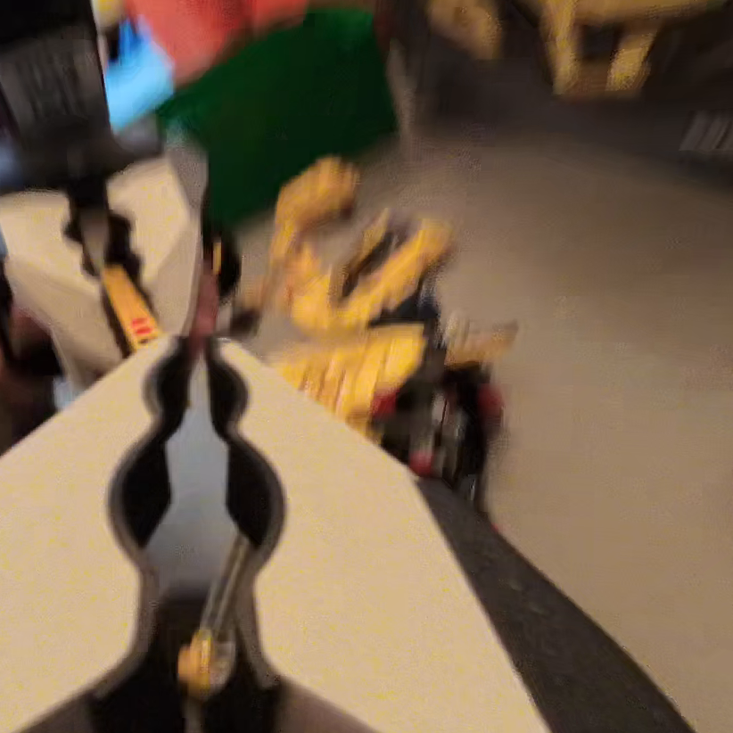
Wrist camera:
1. Is the point at [615, 691] nearer than 60 mm to the camera or not?
A. No
B. Yes
A
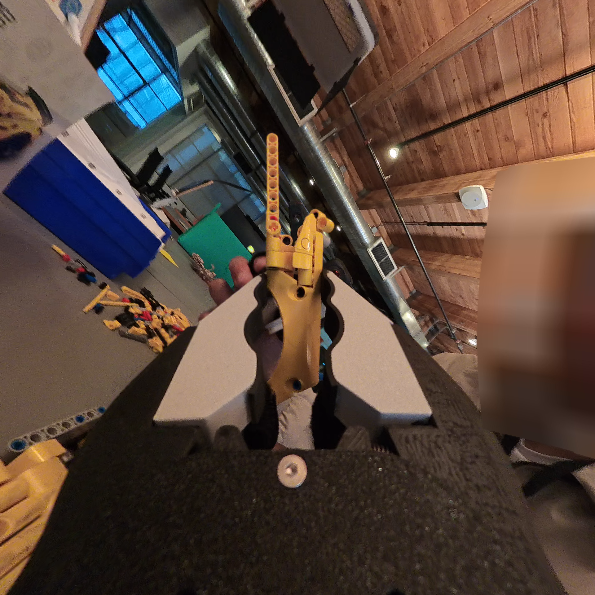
2. Is the table seen at [48, 322] nearer than 500 mm to the camera or not?
A. No
B. Yes
B
